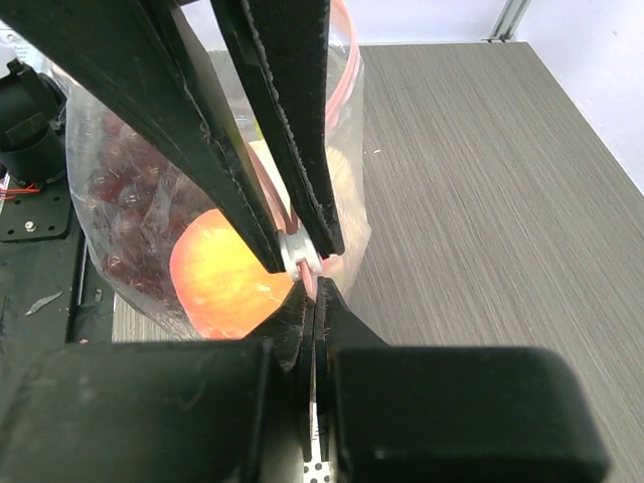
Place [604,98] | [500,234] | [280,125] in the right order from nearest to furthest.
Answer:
[280,125]
[500,234]
[604,98]

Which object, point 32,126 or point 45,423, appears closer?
point 45,423

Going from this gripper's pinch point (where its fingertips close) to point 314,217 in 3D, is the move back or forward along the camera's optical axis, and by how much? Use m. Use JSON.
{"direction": "back", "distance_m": 0.046}

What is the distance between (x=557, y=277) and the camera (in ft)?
1.547

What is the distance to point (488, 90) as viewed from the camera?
2.125ft

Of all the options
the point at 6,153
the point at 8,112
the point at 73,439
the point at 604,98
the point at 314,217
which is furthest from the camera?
the point at 604,98

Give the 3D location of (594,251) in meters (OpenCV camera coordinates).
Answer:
(0.345, 0.013, 0.498)

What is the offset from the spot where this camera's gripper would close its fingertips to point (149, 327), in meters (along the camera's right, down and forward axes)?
(-0.172, 0.069, 0.245)

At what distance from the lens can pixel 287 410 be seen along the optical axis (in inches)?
2.03

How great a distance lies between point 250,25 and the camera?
0.215 feet

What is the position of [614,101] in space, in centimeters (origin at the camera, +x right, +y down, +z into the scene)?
(43.8, -21.1, 58.8)

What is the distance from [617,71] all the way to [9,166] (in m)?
0.812

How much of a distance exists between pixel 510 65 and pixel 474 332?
51.5 centimetres

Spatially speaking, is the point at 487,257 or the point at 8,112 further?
the point at 487,257

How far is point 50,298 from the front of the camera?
1.301ft

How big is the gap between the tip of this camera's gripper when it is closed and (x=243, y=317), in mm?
43

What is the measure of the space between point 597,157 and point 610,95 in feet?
0.325

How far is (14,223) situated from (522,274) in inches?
22.93

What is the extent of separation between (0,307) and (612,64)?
846 millimetres

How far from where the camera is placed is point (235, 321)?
6.85 inches

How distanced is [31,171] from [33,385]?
50.8 centimetres

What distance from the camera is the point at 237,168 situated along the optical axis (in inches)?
3.41

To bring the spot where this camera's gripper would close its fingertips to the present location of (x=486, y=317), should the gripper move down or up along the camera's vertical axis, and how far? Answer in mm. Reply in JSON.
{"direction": "down", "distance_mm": 67}

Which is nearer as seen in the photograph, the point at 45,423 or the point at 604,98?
the point at 45,423

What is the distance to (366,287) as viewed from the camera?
1.443 feet

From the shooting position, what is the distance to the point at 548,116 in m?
0.627

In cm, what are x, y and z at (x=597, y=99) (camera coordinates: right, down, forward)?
(43.2, -22.4, 61.5)
